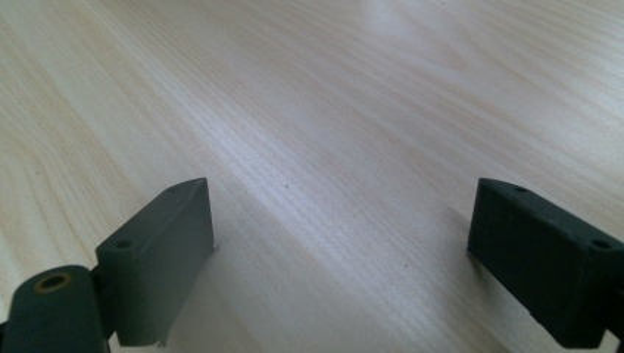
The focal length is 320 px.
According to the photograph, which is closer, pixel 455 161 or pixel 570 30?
pixel 455 161

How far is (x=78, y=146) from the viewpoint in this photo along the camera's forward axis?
12.1cm

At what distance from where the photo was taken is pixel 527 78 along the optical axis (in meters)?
0.136

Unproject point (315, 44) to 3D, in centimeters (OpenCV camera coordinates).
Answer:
(0.2, -6.0, 14.7)

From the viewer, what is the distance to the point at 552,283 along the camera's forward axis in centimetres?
6.4

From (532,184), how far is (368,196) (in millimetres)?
58

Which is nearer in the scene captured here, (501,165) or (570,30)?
(501,165)

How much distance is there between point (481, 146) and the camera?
0.393 feet

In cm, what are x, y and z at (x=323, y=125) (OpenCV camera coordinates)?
(0.4, -2.0, 12.5)

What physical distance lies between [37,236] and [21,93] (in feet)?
0.230

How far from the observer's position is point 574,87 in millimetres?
133

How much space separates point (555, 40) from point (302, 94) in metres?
0.122

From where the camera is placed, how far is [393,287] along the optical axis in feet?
0.315

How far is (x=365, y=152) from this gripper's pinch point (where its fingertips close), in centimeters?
2.0

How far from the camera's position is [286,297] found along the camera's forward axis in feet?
0.311

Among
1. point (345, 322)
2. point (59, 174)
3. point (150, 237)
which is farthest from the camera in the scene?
point (59, 174)

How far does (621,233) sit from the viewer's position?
103 millimetres

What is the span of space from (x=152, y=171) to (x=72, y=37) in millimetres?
91

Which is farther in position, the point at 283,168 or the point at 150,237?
the point at 283,168

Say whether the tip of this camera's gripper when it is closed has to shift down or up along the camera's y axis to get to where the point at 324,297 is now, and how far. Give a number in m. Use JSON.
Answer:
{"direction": "down", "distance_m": 0.030}

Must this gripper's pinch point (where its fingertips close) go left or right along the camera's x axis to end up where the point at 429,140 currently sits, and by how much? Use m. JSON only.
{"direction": "right", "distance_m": 0.036}

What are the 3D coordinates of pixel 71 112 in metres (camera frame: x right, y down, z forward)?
(-0.097, -0.026, 0.129)

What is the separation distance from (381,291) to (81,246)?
0.096m

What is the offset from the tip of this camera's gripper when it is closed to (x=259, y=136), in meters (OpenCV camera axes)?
(-0.029, -0.022, 0.010)

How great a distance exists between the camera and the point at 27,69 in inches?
5.52

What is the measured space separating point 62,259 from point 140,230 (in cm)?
5.9

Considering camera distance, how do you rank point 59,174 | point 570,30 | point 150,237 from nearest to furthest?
point 150,237 → point 59,174 → point 570,30
